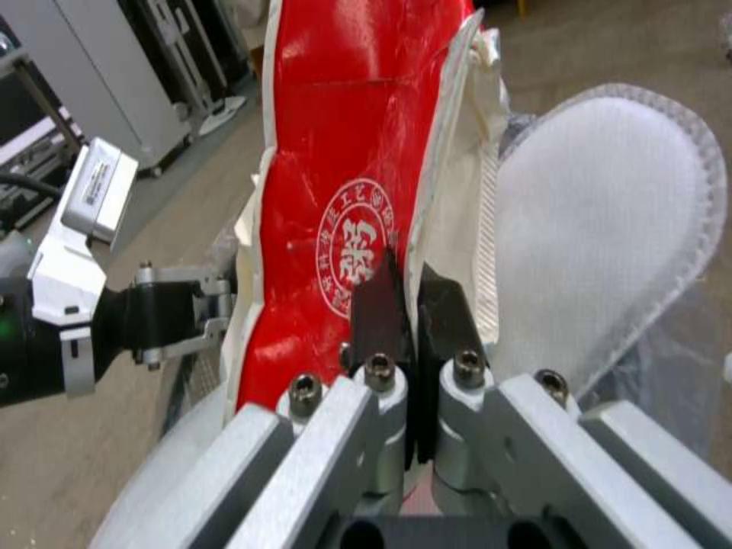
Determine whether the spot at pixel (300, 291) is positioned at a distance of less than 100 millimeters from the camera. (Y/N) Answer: N
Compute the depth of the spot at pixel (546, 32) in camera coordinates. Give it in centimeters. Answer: Looks like 131 centimeters.
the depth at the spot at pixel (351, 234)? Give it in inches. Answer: Depth: 5 inches.
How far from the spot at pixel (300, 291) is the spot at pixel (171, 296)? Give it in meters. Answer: I'd say 0.10 meters.
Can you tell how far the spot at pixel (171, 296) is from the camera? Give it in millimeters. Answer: Estimated at 208 millimeters.
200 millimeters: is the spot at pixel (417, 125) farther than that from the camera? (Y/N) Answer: N
